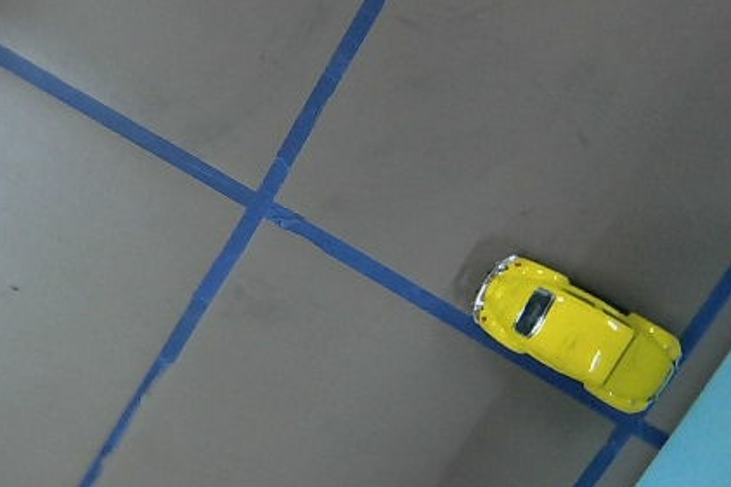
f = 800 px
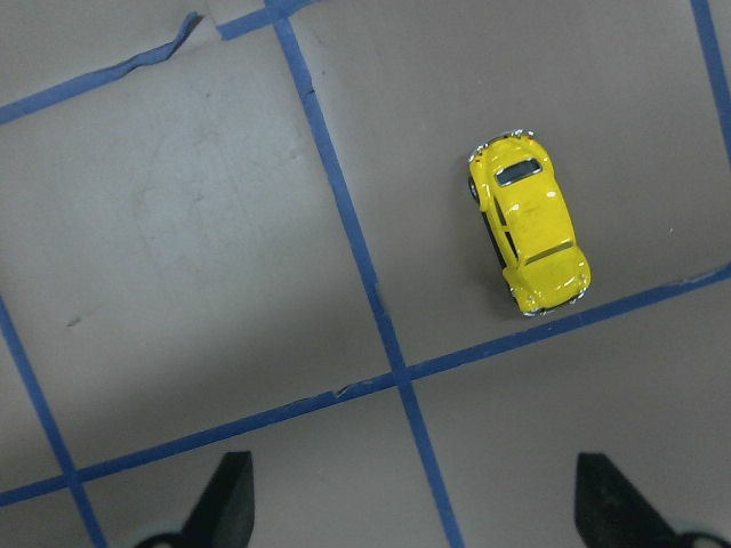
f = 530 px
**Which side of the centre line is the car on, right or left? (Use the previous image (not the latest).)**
right

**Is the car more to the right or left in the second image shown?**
right

